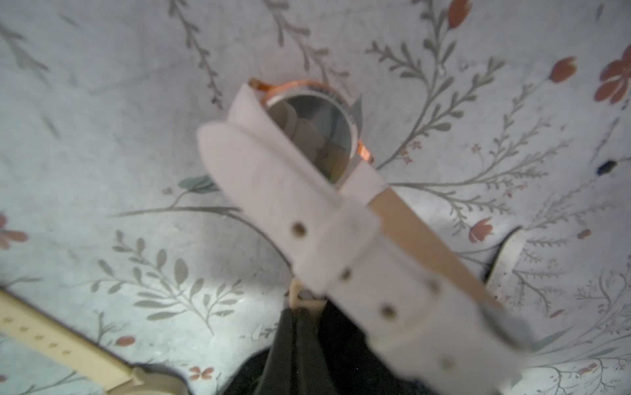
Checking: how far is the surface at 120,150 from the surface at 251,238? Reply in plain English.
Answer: Just about 4.6 cm.
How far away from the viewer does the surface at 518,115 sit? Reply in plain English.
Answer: It's about 7.3 cm away.
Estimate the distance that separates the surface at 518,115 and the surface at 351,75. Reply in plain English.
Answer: I'd say 6.0 cm.
